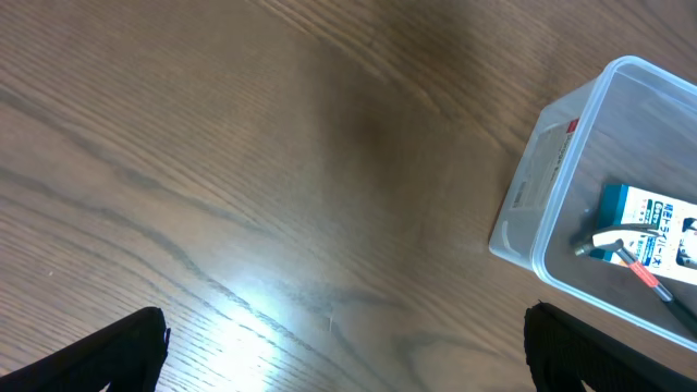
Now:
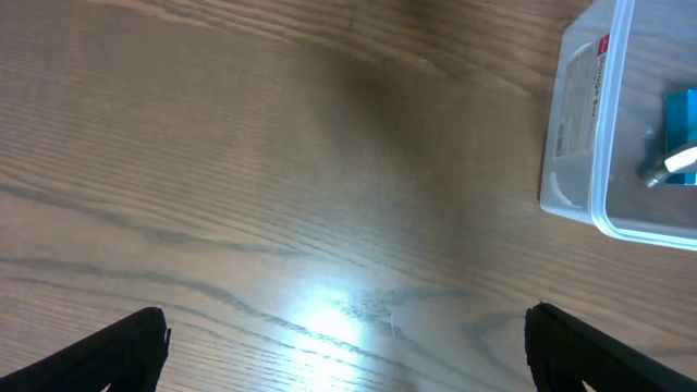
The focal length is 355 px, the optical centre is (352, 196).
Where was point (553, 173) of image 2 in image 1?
[506, 222]
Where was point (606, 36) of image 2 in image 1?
[575, 120]
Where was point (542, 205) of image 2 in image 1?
[490, 246]
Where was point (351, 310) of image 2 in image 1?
[297, 297]
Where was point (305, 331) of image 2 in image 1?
[247, 306]
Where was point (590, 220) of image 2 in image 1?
[530, 266]
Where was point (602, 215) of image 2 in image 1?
[541, 264]
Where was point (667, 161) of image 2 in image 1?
[594, 237]
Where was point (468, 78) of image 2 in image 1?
[457, 121]
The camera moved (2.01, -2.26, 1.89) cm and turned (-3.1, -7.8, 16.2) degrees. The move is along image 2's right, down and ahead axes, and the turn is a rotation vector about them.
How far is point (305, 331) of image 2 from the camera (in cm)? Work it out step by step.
Same point in image 1: (247, 306)
Lens distortion: small
With the camera's turn undone = (247, 306) rotated by (3.1, 7.8, -16.2) degrees = (329, 300)
Disparity in y = 300 - 331 = -31 px
Pixels from centre = 300 - 196 = 104 px
Depth = (focal length * move down - pixels from centre * move ahead) / disparity = (355 * (-2.26) - 104 * 1.89) / (-31) = (-802.3 - 196.56) / (-31) = -998.86 / (-31) = 32.2 cm
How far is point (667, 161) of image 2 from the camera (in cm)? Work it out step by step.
Same point in image 1: (594, 237)
Lens distortion: small
With the camera's turn undone = (594, 237) rotated by (3.1, 7.8, -16.2) degrees = (671, 137)
Disparity in y = 137 - 161 = -24 px
Pixels from centre = 137 - 196 = -59 px
Depth = (focal length * move down - pixels from centre * move ahead) / disparity = (355 * (-2.26) - (-59) * 1.89) / (-24) = (-802.3 - (-111.51)) / (-24) = -690.79 / (-24) = 28.8 cm
